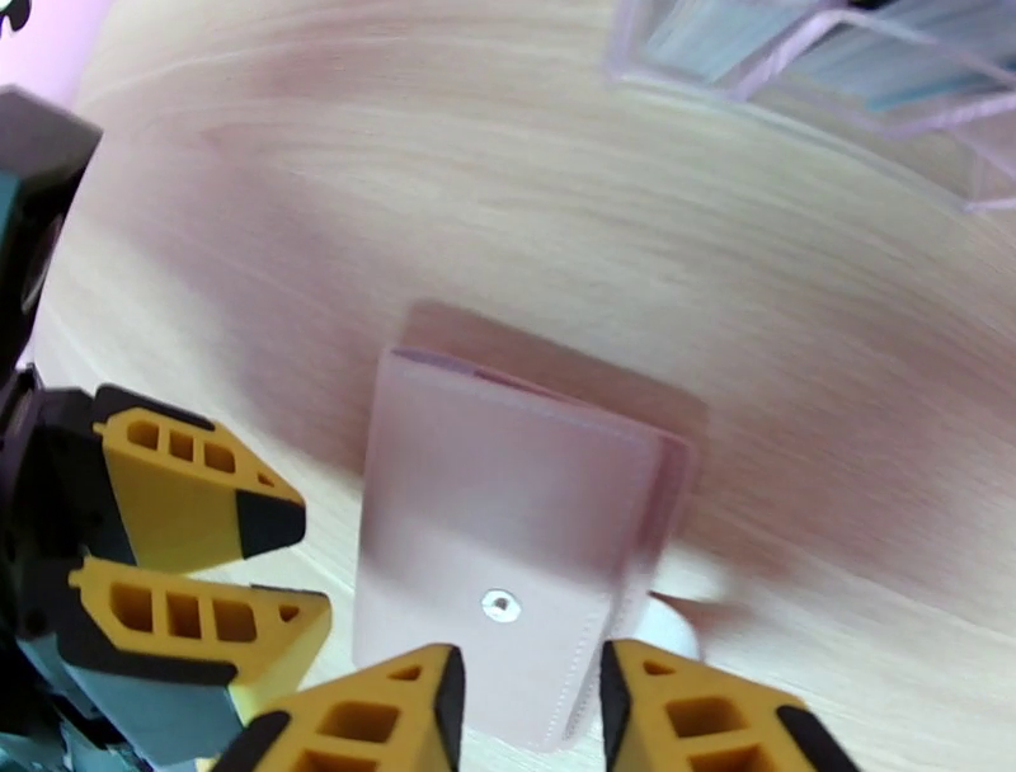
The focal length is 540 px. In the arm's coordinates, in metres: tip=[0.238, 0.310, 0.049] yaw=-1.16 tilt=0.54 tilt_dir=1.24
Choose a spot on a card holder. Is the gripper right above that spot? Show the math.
Card holder: at (523, 508)
Spot straight below the gripper: (583, 600)
Offset right in the image: about -0.014 m
Offset up in the image: about 0.021 m
Image right, in the arm's axes = (cos(yaw), sin(yaw)) = (cos(-1.16), sin(-1.16)) = (0.399, -0.917)
Image up, in the arm's axes = (-sin(yaw), cos(yaw)) = (0.917, 0.399)
Move = offset right * image right + offset up * image up = -0.014 * (0.399, -0.917) + 0.021 * (0.917, 0.399) = (0.014, 0.021) m
Goal = tip + move = (0.238, 0.310) + (0.014, 0.021) = (0.252, 0.331) m
Distance to move = sqrt(0.014^2 + 0.021^2) = 0.025 m
Lined up (within 0.02 m)? 0.025 >= 0.02, so no
